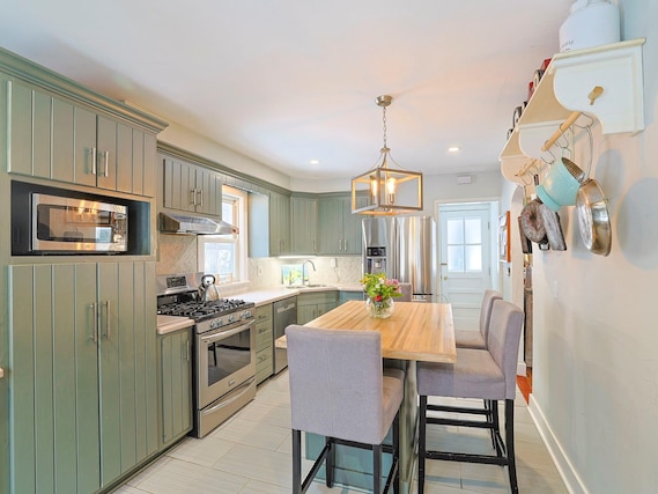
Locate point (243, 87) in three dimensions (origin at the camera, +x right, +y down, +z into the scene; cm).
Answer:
(-57, -105, 233)

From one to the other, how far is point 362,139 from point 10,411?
3.14 metres

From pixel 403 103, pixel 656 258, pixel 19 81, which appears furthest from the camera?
pixel 403 103

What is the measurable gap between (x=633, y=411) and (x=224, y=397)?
261cm

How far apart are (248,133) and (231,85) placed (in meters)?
0.97

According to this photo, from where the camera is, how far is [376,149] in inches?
153

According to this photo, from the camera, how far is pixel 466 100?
8.52 ft

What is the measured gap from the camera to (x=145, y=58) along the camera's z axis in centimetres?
196

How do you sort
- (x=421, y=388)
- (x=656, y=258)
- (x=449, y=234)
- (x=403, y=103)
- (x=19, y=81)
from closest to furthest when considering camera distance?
(x=656, y=258)
(x=19, y=81)
(x=421, y=388)
(x=403, y=103)
(x=449, y=234)

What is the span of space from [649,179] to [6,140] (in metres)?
2.55

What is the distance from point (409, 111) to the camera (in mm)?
2800

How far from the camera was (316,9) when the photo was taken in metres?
1.59

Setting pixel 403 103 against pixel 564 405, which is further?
pixel 403 103

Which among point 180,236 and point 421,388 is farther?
point 180,236

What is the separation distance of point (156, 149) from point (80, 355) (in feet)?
4.91

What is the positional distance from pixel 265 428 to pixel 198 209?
6.30ft

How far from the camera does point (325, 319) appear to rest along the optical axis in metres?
2.43

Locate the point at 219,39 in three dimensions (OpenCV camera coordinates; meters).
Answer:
(-0.56, -1.06, 1.80)

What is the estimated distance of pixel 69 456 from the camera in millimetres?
1797

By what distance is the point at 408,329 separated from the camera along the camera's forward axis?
221 cm

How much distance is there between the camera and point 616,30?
1.32 meters

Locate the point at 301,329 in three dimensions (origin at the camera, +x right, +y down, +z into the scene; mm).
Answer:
(-132, 388, 1673)

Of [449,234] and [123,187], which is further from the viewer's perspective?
[449,234]
